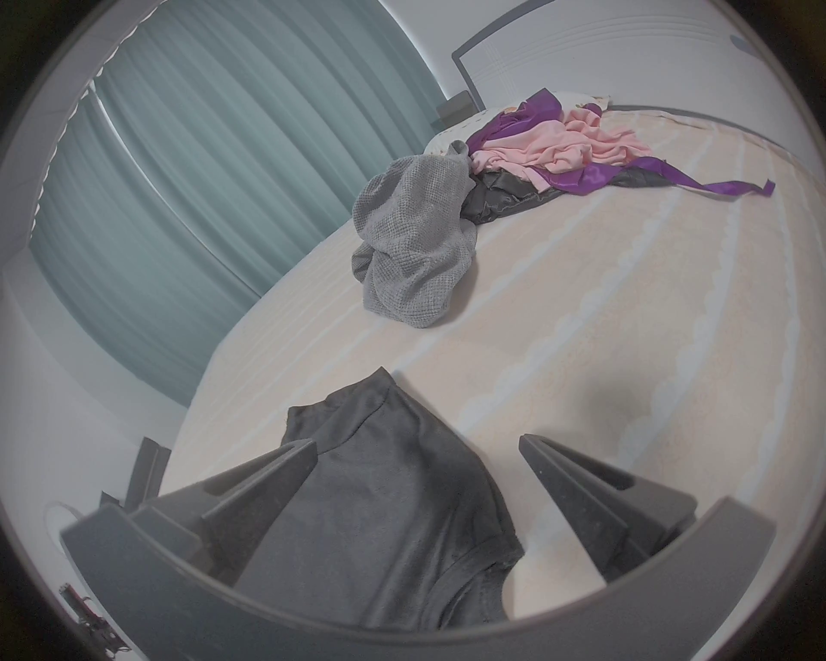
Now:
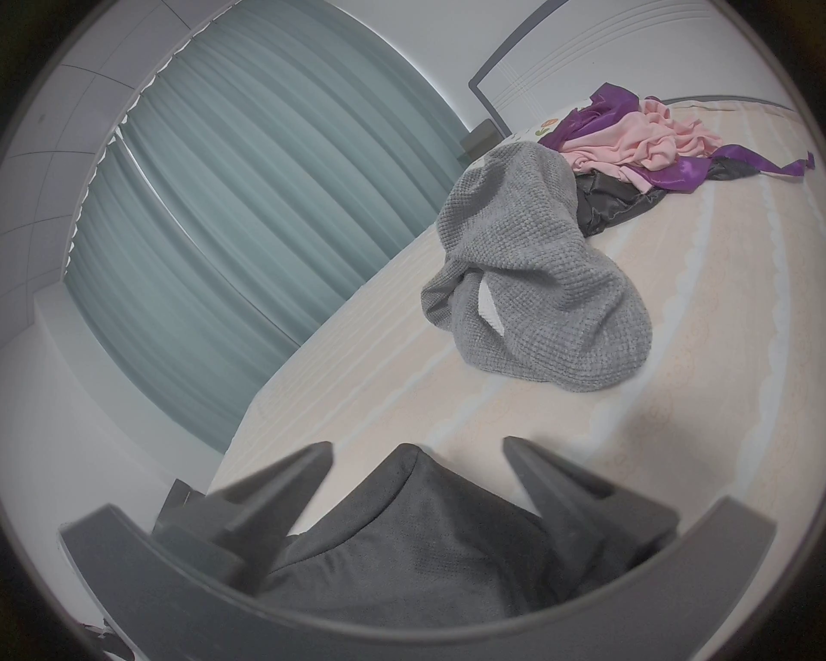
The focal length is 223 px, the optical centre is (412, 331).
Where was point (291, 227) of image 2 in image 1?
[256, 180]
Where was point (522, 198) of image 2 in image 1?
[394, 205]
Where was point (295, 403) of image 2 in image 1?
[255, 345]
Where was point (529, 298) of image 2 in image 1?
[387, 269]
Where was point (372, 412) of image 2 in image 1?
[309, 344]
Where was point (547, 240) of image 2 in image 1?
[397, 235]
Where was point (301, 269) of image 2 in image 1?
[265, 222]
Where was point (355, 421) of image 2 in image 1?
[298, 351]
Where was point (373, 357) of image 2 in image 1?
[317, 305]
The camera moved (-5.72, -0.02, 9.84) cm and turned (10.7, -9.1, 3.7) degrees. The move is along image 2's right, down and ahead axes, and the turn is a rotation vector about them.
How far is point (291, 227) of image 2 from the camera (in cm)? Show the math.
In image 1: (256, 180)
Lens distortion: too large to triangulate
Depth ≈ 110.7 cm
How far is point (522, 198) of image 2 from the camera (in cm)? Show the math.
In image 1: (394, 205)
Lens distortion: too large to triangulate
Depth ≈ 11.4 cm
